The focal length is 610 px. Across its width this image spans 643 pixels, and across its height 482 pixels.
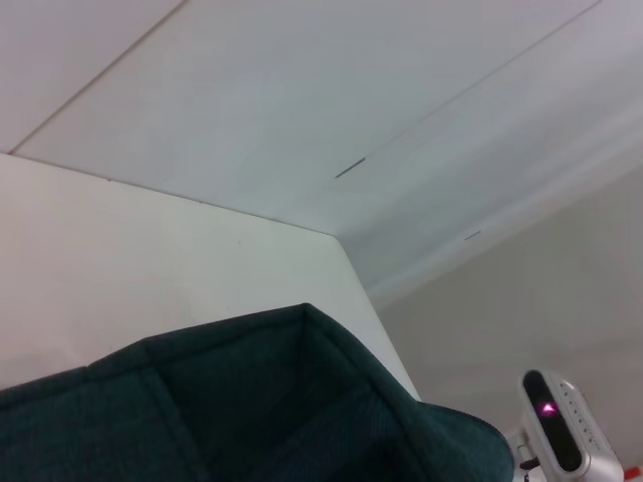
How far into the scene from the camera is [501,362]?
1.454 meters

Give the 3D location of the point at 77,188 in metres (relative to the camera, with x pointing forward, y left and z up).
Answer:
(0.495, 0.191, 0.045)

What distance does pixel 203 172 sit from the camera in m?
0.593

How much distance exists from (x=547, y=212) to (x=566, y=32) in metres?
0.809

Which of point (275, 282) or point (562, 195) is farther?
point (562, 195)

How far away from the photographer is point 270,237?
763 mm

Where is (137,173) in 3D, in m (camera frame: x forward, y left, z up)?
(0.545, 0.158, 0.063)

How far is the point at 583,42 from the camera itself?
2.150ft

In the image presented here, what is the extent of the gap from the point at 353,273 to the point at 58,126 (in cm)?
58.5

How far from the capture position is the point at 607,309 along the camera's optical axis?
1.368 meters

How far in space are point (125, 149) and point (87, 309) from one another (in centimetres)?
14.2

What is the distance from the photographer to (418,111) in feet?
2.150

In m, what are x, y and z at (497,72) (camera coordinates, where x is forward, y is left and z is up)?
(0.642, -0.190, 0.178)

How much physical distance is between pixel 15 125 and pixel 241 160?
0.222 m

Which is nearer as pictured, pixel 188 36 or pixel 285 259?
pixel 188 36

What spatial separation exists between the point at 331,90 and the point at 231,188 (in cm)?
16.6

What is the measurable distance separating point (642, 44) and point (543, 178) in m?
0.393

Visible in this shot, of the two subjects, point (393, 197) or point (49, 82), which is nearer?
point (49, 82)

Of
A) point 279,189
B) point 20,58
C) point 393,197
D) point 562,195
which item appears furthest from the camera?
point 562,195

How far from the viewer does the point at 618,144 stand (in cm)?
108.8

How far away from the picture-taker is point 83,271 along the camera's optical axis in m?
0.451

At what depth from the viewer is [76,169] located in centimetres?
50.0

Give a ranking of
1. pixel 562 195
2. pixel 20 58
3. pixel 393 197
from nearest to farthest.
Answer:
pixel 20 58 < pixel 393 197 < pixel 562 195
